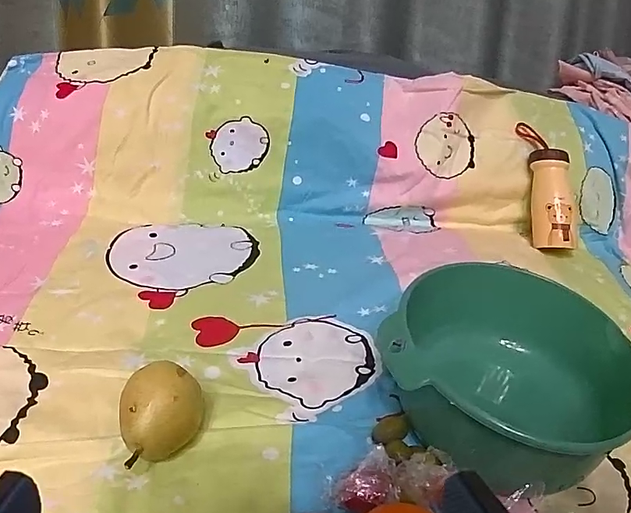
The depth of the surface at column 616, row 104 is 28 inches.
The range from the camera to the surface at column 594, row 311 is 14 inches.
Along the optical axis, the surface at column 60, row 7 is offset behind the surface at column 500, row 137 by 7 inches.
The distance between the lens and the surface at column 334, row 119 is 24 inches.
As far as I can tell, the surface at column 148, row 248 is 20 inches from the camera.
From the viewpoint of this photo, the surface at column 435, row 231 is 25 inches away.
The 3D distance between the surface at column 148, row 248 and the surface at column 60, row 7 comes to 29 inches.
